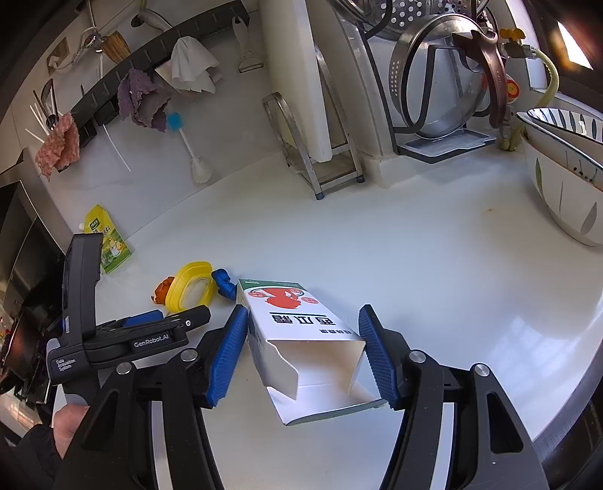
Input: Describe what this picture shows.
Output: A gripper with blue-padded fingers reaches toward a small printed box on a white kitchen counter, with bowls, racks and hanging cloths around it.
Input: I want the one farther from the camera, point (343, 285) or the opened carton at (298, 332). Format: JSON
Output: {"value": "point (343, 285)"}
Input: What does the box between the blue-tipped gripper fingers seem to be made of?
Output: Thin cardboard
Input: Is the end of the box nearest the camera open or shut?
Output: The near end of the box is open.
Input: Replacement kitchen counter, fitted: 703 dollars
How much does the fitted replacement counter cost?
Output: 703 dollars
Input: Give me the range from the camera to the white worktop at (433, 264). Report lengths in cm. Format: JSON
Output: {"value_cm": 18.4}
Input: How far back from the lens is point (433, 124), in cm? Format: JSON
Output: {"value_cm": 23.7}
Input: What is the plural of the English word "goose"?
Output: Geese
